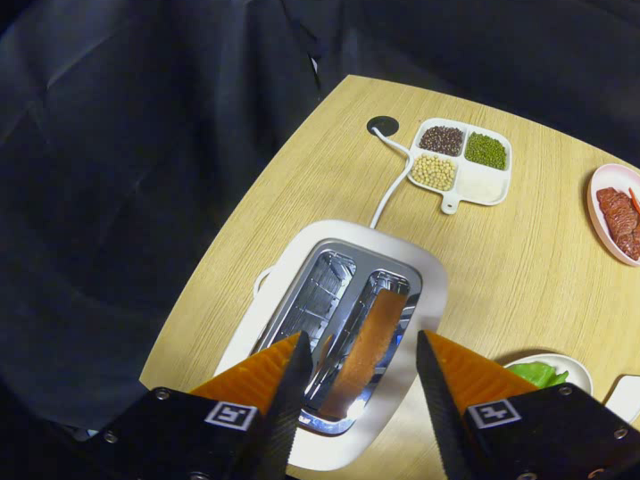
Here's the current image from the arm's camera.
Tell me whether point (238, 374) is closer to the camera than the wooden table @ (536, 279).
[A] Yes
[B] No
[A] Yes
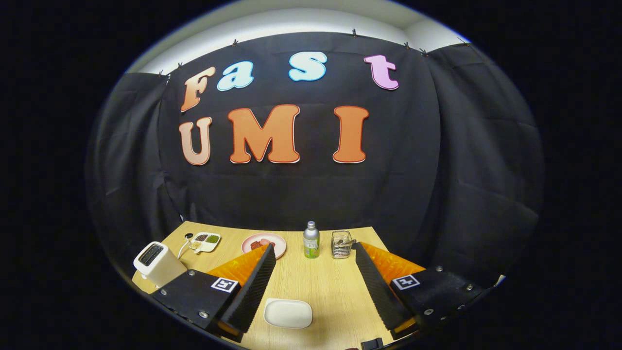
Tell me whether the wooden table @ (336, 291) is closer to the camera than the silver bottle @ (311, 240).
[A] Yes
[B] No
[A] Yes
